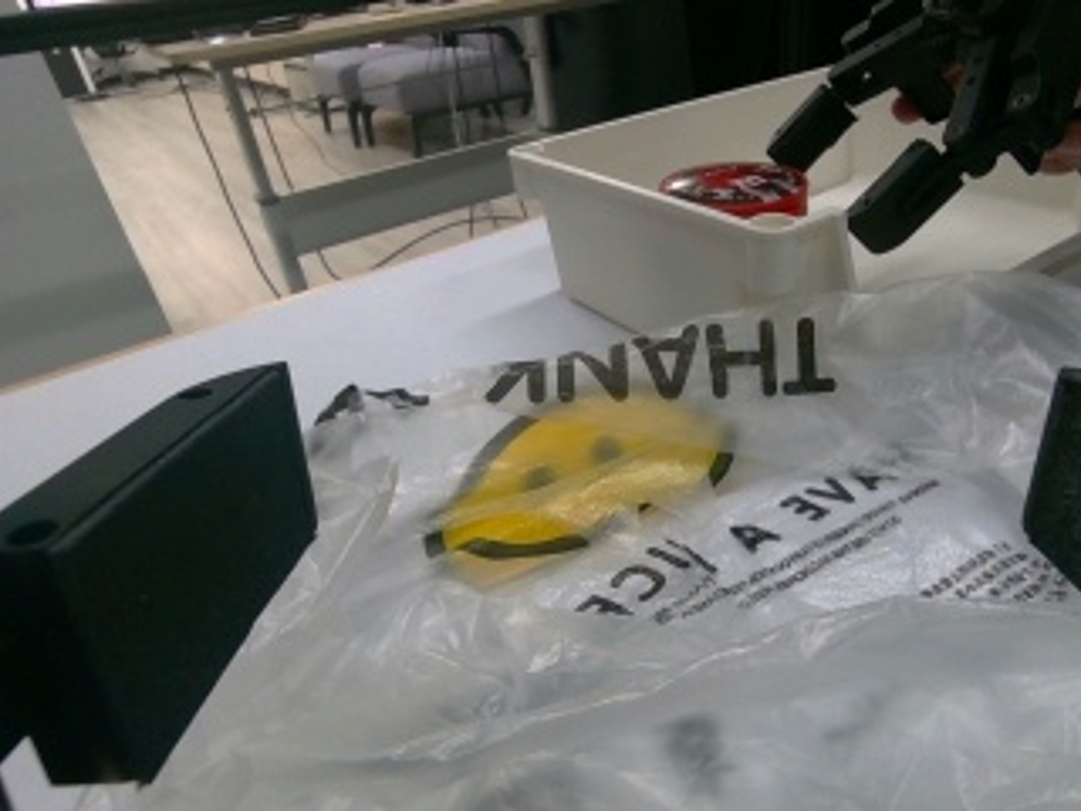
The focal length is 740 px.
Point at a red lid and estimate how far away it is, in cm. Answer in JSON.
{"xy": [751, 190], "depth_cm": 30.0}
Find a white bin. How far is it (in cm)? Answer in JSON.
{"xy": [663, 261], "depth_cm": 31.2}
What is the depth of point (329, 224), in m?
1.494
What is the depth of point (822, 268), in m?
0.265
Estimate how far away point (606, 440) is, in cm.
25.6
